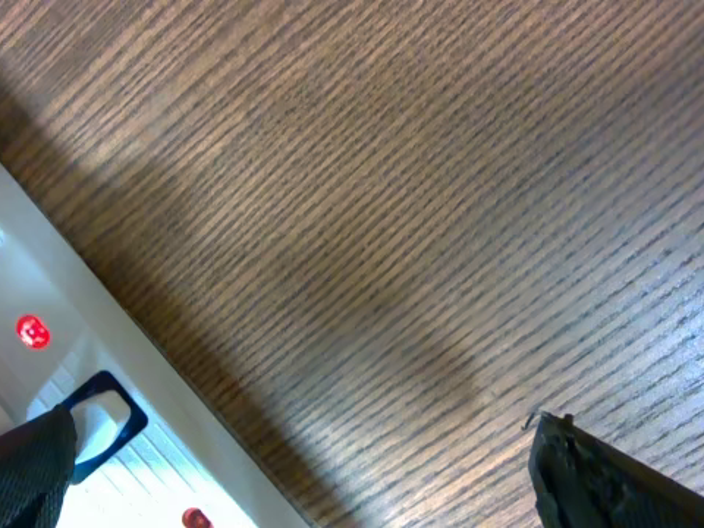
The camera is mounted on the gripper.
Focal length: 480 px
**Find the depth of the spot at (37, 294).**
9.3 centimetres

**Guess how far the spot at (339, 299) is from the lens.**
11.2 centimetres

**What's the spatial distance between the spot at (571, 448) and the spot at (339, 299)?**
5.4 centimetres

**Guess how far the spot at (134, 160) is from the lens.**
10.9 centimetres

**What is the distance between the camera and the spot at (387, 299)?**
11.2 centimetres

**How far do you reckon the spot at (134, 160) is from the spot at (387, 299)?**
6.9 centimetres

